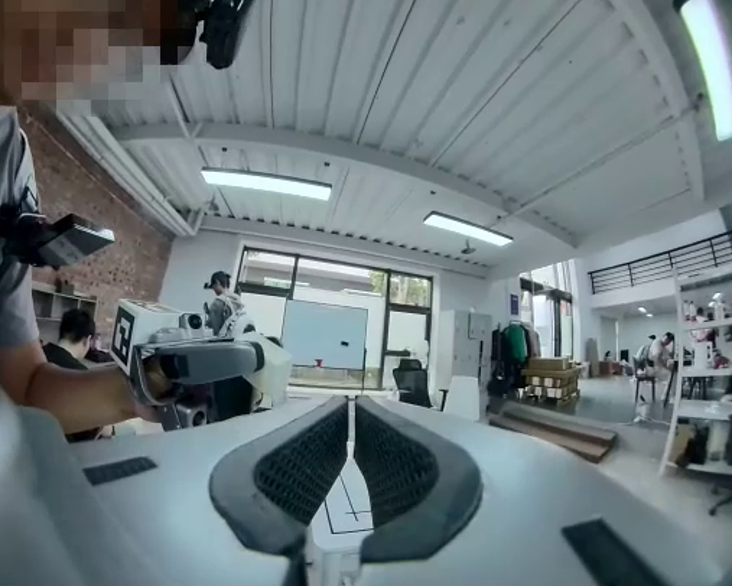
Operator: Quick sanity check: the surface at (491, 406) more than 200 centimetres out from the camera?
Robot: yes
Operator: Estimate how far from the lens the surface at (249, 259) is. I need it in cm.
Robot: around 335 centimetres
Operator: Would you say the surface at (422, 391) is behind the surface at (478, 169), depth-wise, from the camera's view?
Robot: yes
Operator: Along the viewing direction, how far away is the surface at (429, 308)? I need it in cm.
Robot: around 423 centimetres
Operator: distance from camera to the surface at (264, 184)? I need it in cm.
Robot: around 168 centimetres
